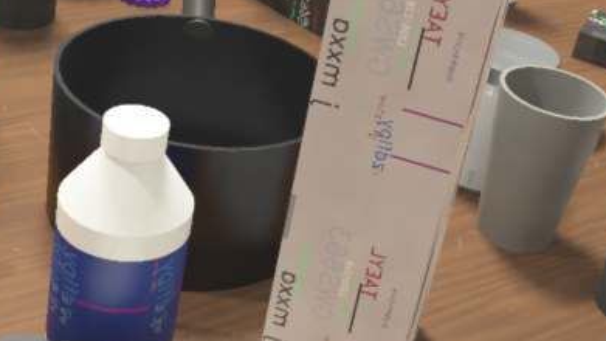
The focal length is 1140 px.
depth to the box seen at (389, 134) (m): 0.403
sensor-to-point at (578, 81) distance (m): 0.738
depth to the point at (53, 188) (m): 0.670
lens-to-point at (289, 51) distance (m): 0.734
